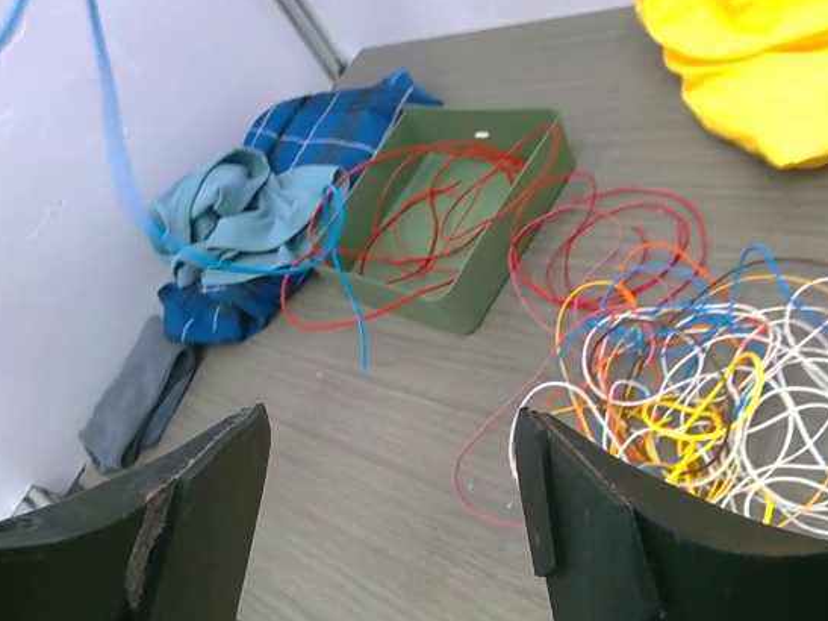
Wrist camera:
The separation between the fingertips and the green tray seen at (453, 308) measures 33 cm.
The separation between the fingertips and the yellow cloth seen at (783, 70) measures 45 cm.
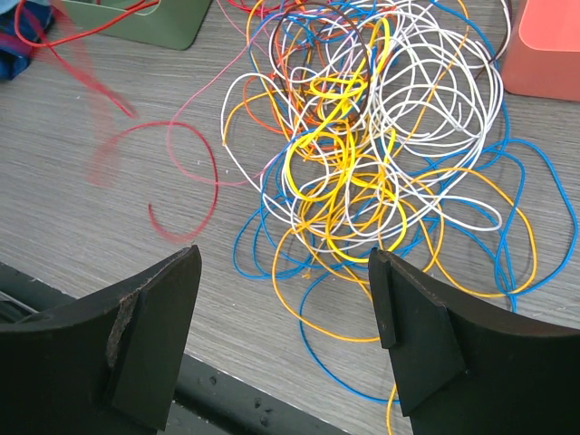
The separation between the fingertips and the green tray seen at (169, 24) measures 31 cm.
